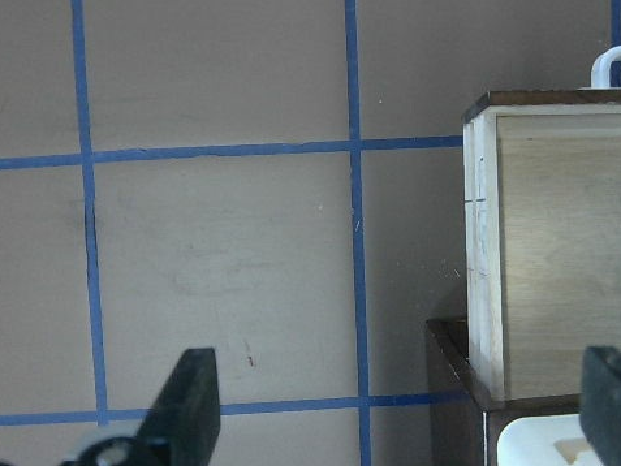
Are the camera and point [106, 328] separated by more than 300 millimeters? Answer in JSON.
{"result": true}
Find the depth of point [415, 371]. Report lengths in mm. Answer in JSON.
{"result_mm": 564}
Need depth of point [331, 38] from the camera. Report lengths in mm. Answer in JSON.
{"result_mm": 535}
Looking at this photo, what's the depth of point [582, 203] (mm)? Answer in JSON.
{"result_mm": 423}
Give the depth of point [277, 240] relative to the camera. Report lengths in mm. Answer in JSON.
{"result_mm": 557}
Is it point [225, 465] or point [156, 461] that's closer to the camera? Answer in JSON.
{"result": "point [156, 461]"}
